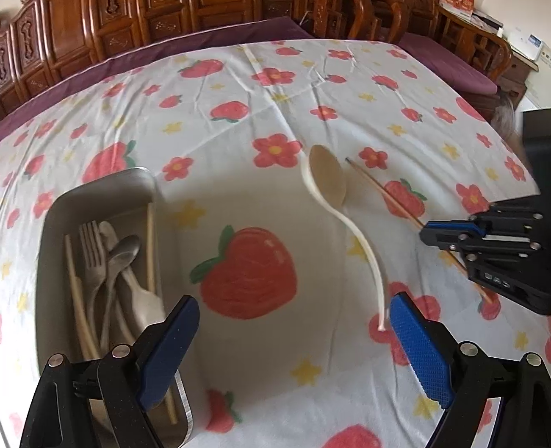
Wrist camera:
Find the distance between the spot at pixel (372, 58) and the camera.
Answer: 43.7 cm
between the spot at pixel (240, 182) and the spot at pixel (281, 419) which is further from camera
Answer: The spot at pixel (240, 182)
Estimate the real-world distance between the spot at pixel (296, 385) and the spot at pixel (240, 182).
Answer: 18.6 cm
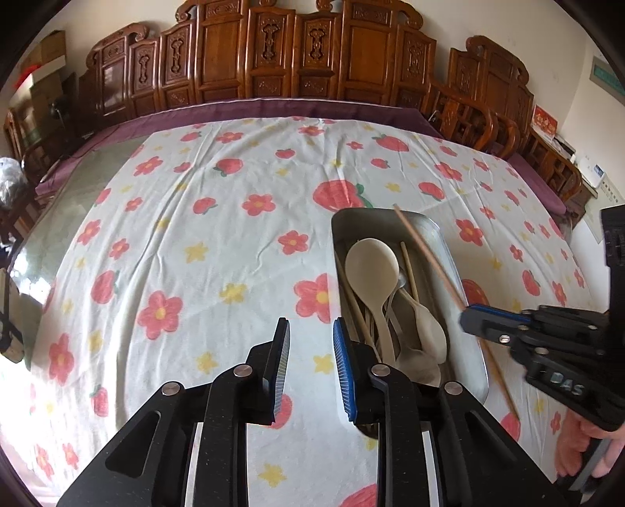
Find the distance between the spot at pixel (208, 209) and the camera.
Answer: 29.8 cm
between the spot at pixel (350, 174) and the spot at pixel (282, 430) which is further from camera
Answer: The spot at pixel (350, 174)
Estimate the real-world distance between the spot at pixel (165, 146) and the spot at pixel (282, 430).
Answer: 55.7 cm
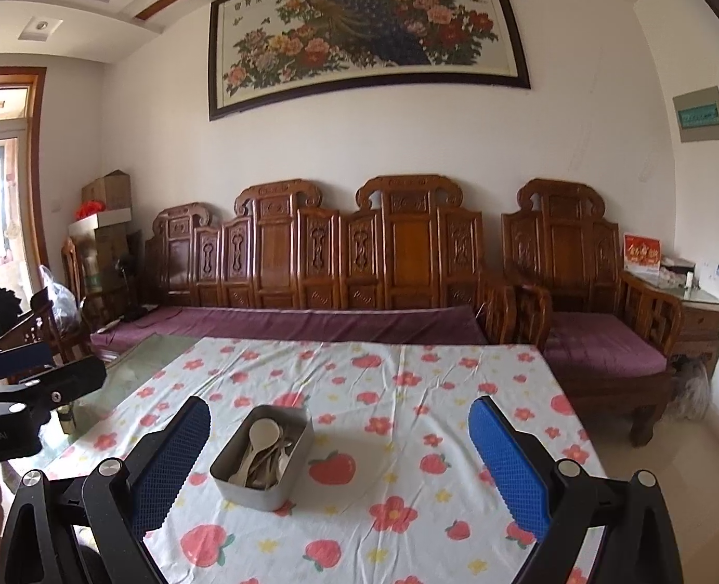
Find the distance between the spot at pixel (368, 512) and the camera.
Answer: 38.4 cm
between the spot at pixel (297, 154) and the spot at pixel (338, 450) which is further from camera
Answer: The spot at pixel (297, 154)
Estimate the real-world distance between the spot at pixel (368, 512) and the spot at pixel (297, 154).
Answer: 162.5 cm
